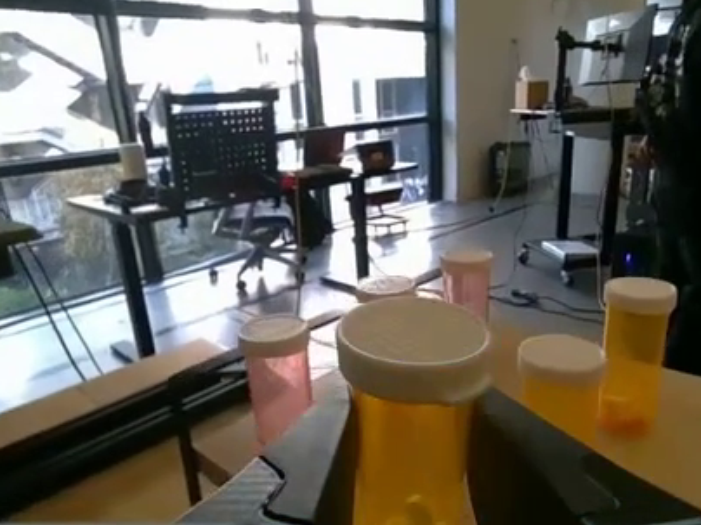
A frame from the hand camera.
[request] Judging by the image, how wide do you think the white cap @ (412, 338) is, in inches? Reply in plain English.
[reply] To fit around the white cap @ (412, 338), the fingers should spread 1 in.
